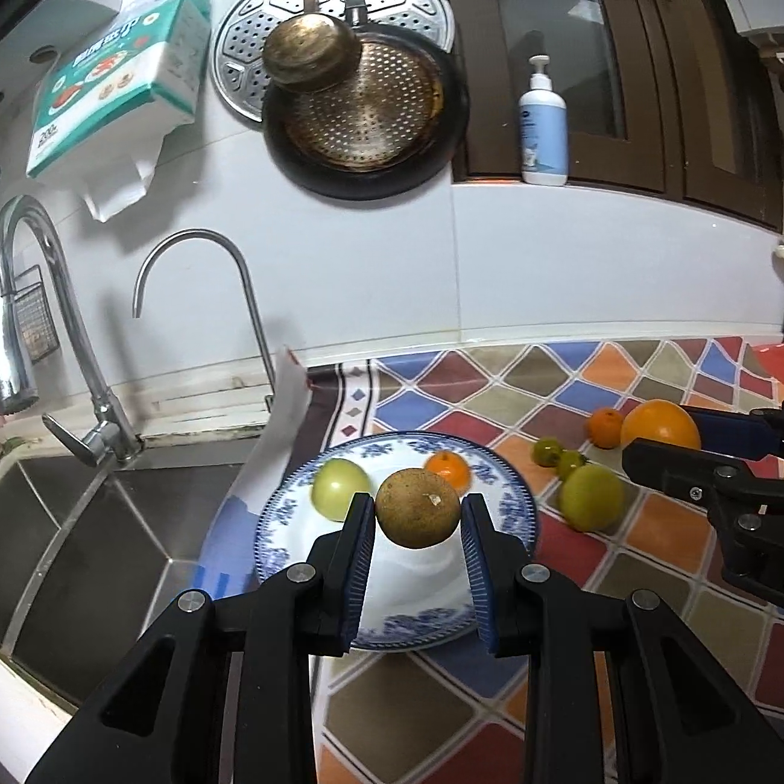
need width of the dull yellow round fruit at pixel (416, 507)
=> Measured across, the dull yellow round fruit at pixel (416, 507) comes to 2.7 cm.
